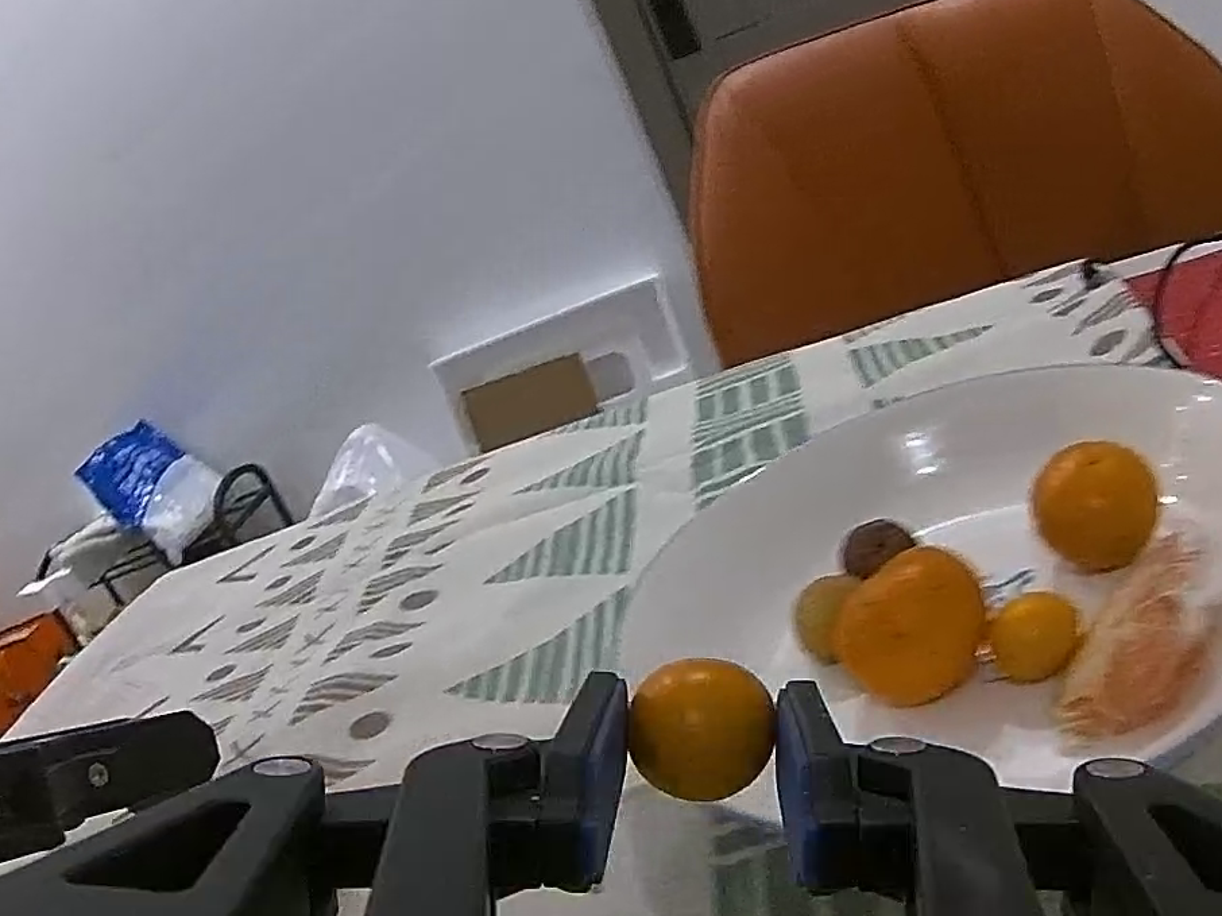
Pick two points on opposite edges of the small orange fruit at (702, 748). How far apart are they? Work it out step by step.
Physical span ≈ 1.9 cm
Edge pixels: (702, 659), (702, 802)
Span in pixels = 802 - 659 = 143 px
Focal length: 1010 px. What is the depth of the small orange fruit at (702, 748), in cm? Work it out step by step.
Depth = focal length * physical span / span in pixels = 1010 * 1.9 / 143 = 13.4 cm
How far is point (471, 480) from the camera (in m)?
0.57
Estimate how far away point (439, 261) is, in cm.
176.6
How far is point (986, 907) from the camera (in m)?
0.07
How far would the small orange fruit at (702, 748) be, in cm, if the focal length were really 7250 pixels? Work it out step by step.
Depth = focal length * physical span / span in pixels = 7250 * 1.9 / 143 = 96.3 cm
